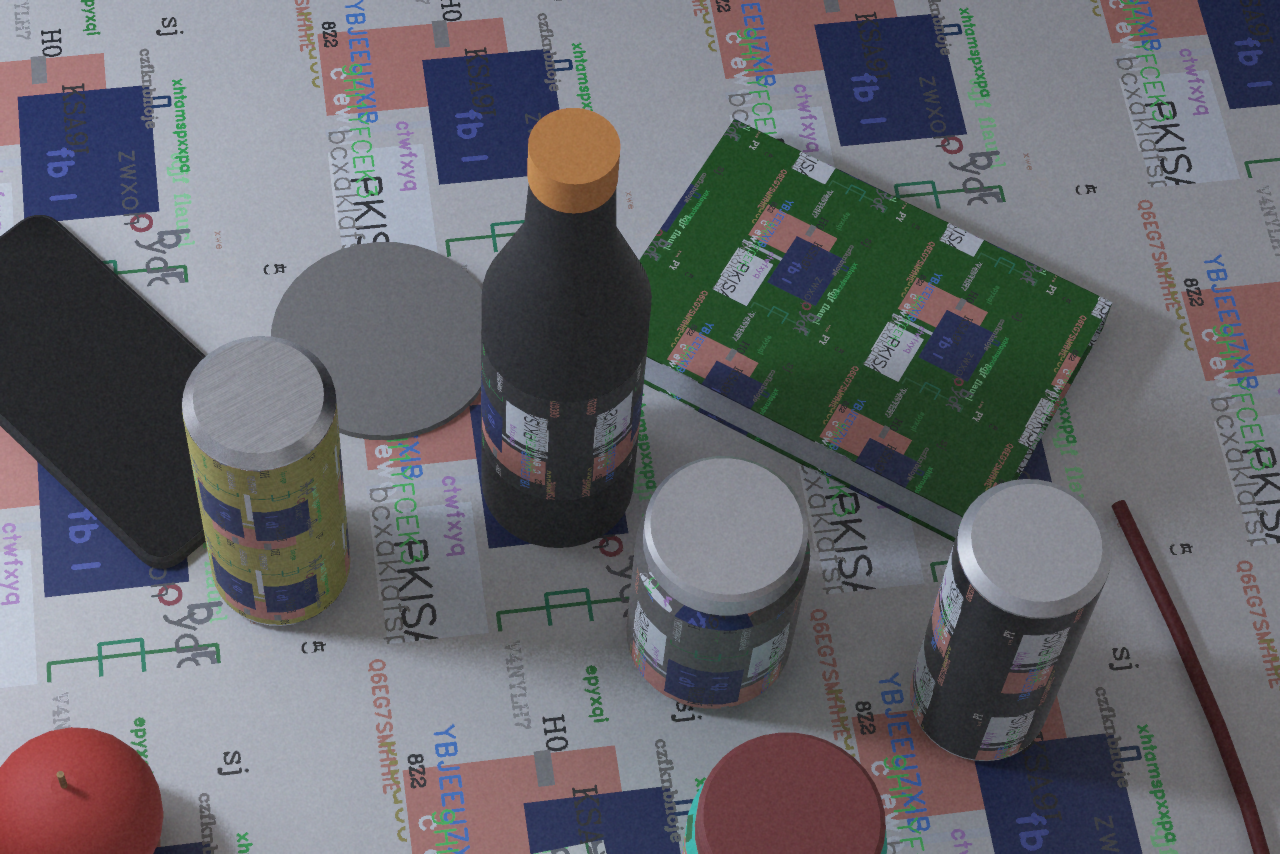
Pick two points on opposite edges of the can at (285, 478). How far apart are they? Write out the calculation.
Actual size: about 5.2 cm
Opposite edges: (196, 489), (342, 472)
Size in the image = sqrt((342 - 196)^2 + (489 - 472)^2) = 147 px
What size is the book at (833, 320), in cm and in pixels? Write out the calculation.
Actual size: about 17.5 cm
Opposite edges: (658, 231), (1045, 428)
Size in the image = sqrt((1045 - 658)^2 + (428 - 231)^2) = 434 px
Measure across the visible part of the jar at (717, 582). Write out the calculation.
Actual size: about 6.2 cm
Opposite edges: (632, 570), (802, 594)
Size in the image = sqrt((802 - 632)^2 + (594 - 570)^2) = 172 px
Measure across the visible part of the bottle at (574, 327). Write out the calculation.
Actual size: about 5.8 cm
Opposite edges: (482, 325), (648, 330)
Size in the image = sqrt((648 - 482)^2 + (330 - 325)^2) = 166 px
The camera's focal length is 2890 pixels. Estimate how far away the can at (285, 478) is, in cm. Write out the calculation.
Depth = focal length * actual size / size in the image = 2890 * 5.2 / 147 = 102.2 cm
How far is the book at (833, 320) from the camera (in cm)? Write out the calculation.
Depth = focal length * actual size / size in the image = 2890 * 17.5 / 434 = 116.5 cm
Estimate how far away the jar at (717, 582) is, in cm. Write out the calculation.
Depth = focal length * actual size / size in the image = 2890 * 6.2 / 172 = 104.2 cm
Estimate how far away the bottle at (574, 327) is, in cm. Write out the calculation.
Depth = focal length * actual size / size in the image = 2890 * 5.8 / 166 = 101.0 cm
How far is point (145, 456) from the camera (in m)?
1.124
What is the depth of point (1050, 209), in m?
1.211
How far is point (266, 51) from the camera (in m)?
1.231
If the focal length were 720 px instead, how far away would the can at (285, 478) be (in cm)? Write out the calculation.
Depth = focal length * actual size / size in the image = 720 * 5.2 / 147 = 25.5 cm
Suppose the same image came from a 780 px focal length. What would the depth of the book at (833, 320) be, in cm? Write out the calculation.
Depth = focal length * actual size / size in the image = 780 * 17.5 / 434 = 31.5 cm
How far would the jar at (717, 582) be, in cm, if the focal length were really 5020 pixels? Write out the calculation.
Depth = focal length * actual size / size in the image = 5020 * 6.2 / 172 = 181.0 cm
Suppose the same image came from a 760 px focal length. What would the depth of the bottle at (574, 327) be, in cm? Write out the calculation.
Depth = focal length * actual size / size in the image = 760 * 5.8 / 166 = 26.6 cm
